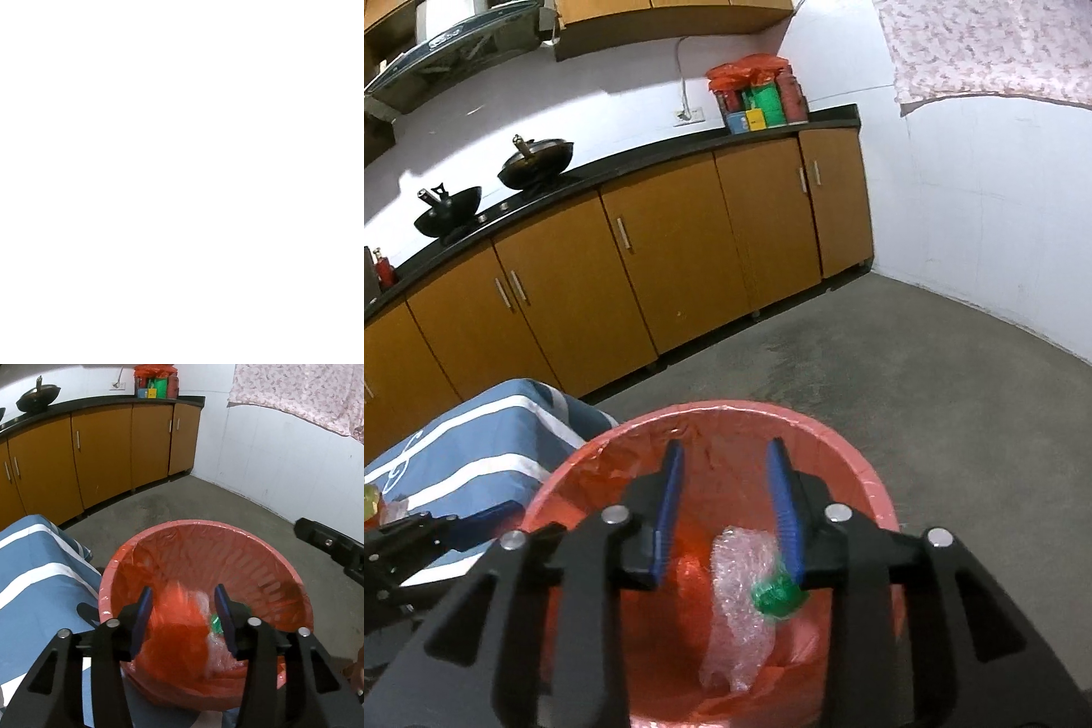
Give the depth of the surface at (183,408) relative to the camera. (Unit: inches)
Approx. 42.7 inches.

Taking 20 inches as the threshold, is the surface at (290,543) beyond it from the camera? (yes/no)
Yes.

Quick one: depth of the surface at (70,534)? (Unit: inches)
Approx. 36.8 inches.

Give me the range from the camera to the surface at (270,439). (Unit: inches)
Approx. 40.4 inches.

